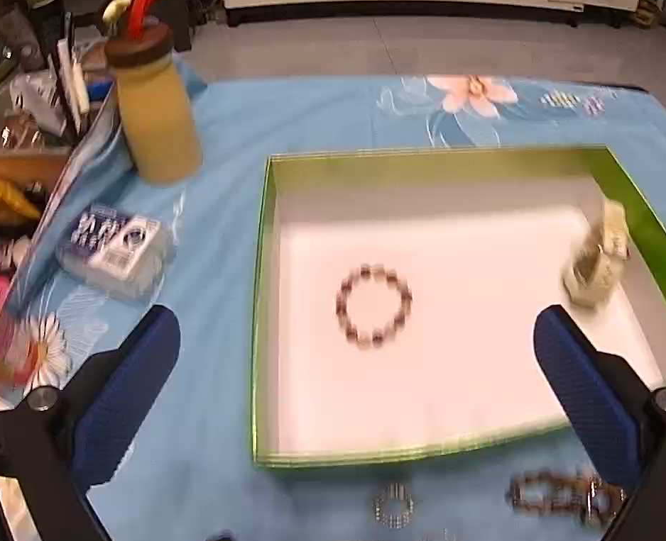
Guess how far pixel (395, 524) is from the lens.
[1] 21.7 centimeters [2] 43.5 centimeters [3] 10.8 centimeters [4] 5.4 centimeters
[1]
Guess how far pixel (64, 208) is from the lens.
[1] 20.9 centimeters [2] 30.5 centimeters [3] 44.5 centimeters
[2]
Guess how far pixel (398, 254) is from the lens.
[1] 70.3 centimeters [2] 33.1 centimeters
[2]
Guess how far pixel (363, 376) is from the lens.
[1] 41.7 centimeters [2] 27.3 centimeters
[2]
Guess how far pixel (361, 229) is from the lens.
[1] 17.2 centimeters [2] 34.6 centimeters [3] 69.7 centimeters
[2]
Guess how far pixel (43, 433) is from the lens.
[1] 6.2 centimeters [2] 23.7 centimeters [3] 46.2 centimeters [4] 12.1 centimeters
[1]
